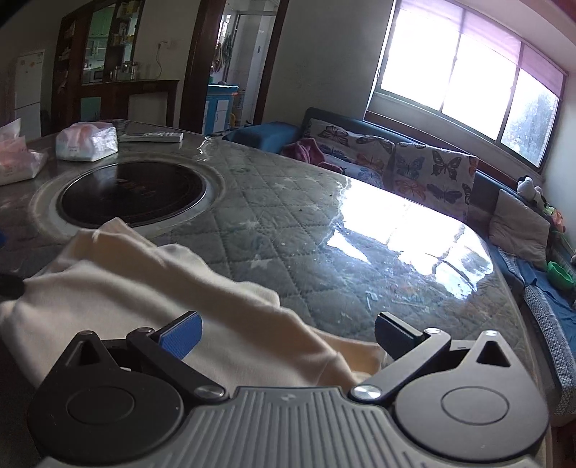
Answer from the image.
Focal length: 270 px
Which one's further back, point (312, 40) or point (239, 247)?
Point (312, 40) is farther.

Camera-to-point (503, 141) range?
1.90 m.

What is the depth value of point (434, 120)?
I'd estimate 2.03 m.

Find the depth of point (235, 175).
Looks like 0.43 m.

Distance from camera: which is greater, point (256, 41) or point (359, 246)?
Point (256, 41) is the farther one.

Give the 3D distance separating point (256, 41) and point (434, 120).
approx 3.00 m

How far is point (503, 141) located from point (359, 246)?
Close to 2.86 m.

